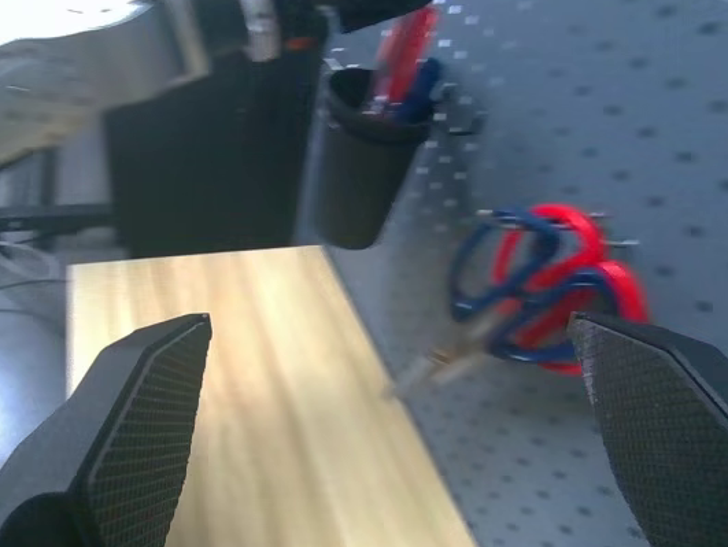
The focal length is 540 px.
[INFO] point <575, 30> depth (millimetres): 286
[INFO] point <136, 69> camera depth (millimetres): 234
[INFO] spatial distance point <591, 107> to point <136, 69> (millimetres): 222
